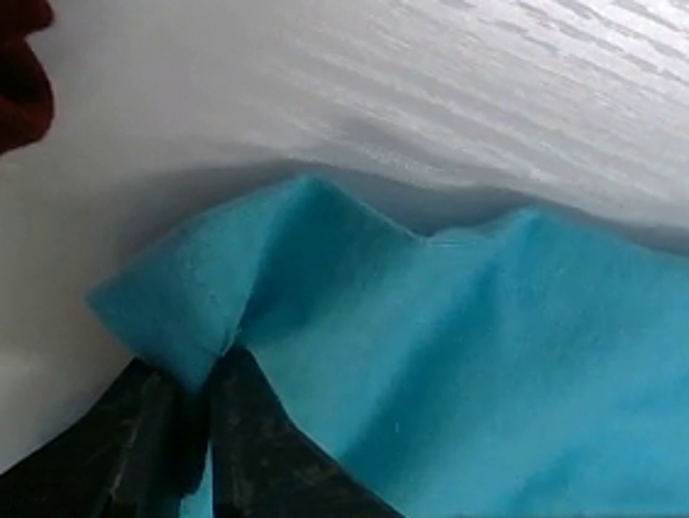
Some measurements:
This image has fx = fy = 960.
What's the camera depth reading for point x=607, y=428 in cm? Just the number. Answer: 17.9
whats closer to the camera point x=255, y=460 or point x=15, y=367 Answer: point x=255, y=460
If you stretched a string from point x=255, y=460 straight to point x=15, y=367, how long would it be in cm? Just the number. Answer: 6.4
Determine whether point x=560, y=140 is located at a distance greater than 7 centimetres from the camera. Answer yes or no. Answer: Yes
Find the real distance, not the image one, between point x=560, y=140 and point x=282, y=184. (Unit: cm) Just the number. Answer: 4.3
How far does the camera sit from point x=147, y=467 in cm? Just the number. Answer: 10.8
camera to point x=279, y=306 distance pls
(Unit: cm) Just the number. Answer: 14.5
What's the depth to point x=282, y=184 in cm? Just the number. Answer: 13.9
